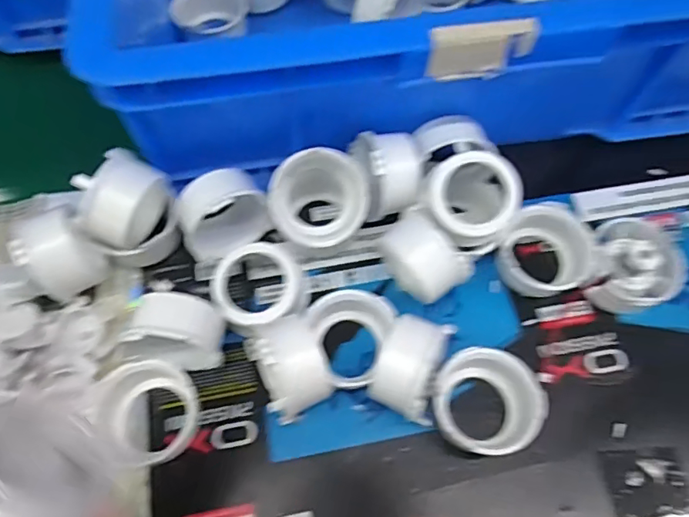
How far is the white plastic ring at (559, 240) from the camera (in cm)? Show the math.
Endpoints: (496, 256), (598, 256)
Physical size ≈ 6.3 cm
Apparent size = 598 - 496 = 102 px
Focal length ≈ 520 px
Distance from the camera = focal length · physical size / apparent size = 520 · 6.3 / 102 = 32.1 cm
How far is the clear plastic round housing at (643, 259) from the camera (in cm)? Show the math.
Endpoints: (585, 289), (683, 288)
Physical size ≈ 5.9 cm
Apparent size = √((683 - 585)² + (289 - 288)²) = 98 px
Distance from the camera = focal length · physical size / apparent size = 520 · 5.9 / 98 = 31.3 cm
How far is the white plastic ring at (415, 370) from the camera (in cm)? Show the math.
Endpoints: (421, 318), (398, 412)
Physical size ≈ 5.2 cm
Apparent size = √((421 - 398)² + (412 - 318)²) = 97 px
Distance from the camera = focal length · physical size / apparent size = 520 · 5.2 / 97 = 27.9 cm
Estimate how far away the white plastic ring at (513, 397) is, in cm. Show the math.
Endpoints: (430, 403), (549, 403)
Physical size ≈ 6.4 cm
Apparent size = 549 - 430 = 119 px
Distance from the camera = focal length · physical size / apparent size = 520 · 6.4 / 119 = 28.0 cm
